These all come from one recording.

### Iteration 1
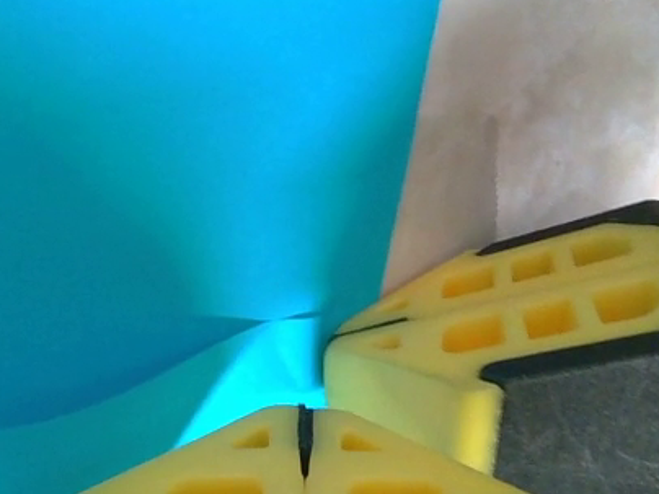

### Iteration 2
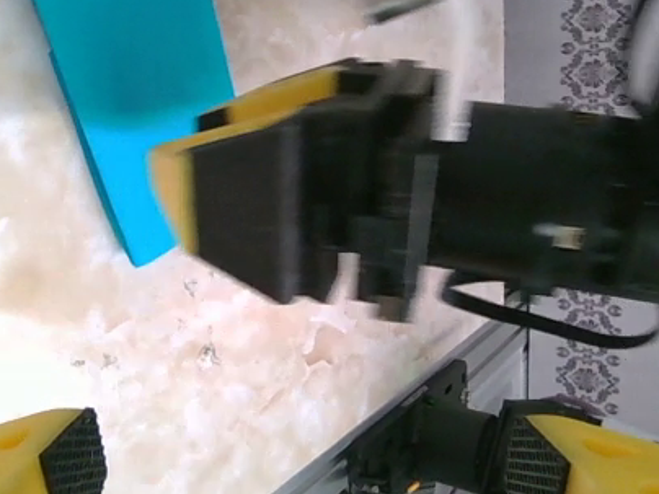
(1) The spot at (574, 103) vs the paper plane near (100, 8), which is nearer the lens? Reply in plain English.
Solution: Looks like the paper plane near (100, 8).
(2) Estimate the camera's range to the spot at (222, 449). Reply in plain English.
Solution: 35.5 cm from the camera.
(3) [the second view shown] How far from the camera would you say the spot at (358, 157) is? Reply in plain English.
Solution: Maybe 18.0 cm.
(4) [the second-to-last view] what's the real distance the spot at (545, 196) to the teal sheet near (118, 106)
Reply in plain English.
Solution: About 10.9 cm apart.
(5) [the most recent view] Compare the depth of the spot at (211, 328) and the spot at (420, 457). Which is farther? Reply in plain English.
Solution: The spot at (420, 457) is the more distant one.
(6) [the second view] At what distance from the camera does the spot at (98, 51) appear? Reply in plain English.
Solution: Its depth is about 25.7 cm.
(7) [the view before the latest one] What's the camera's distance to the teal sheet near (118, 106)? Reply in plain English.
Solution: It's 8.7 cm away.
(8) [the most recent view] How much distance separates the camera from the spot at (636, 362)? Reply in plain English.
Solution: About 74.6 cm.
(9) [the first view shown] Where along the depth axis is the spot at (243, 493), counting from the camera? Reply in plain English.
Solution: Somewhere near 7.3 cm.
